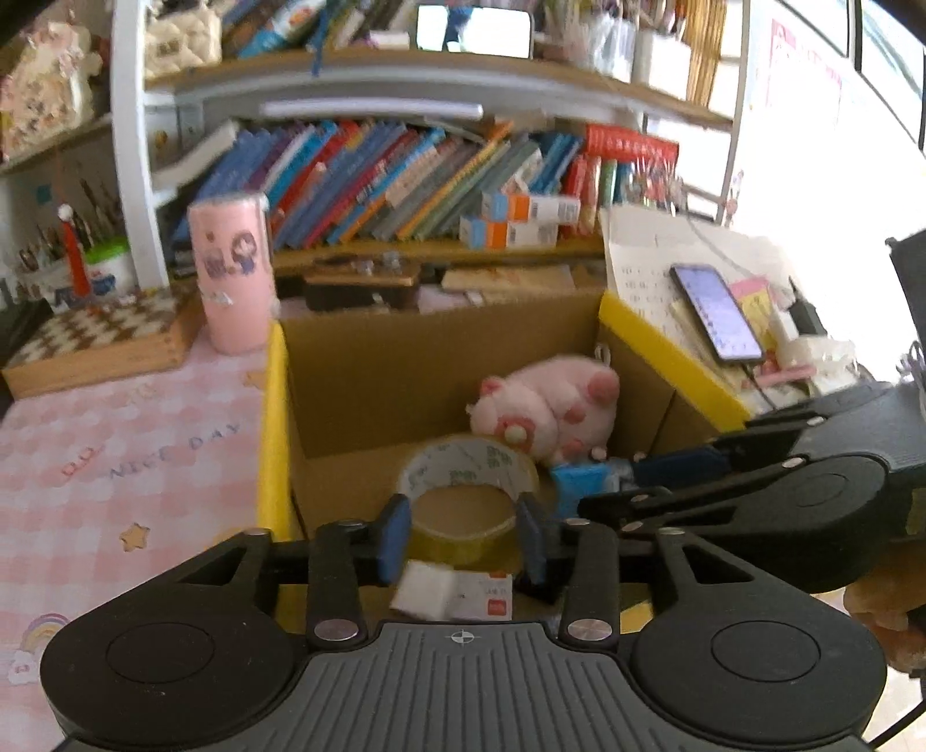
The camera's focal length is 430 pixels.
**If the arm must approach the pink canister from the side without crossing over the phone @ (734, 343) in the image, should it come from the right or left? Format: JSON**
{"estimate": "left"}

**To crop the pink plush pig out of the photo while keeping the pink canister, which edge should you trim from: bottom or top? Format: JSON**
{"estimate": "bottom"}

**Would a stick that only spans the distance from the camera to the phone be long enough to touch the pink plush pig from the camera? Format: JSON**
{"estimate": "yes"}

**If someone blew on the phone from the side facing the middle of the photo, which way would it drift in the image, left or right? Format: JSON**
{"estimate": "right"}

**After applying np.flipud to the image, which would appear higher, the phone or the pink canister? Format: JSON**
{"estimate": "the phone"}

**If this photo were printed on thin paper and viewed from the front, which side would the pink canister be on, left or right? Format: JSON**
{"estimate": "left"}

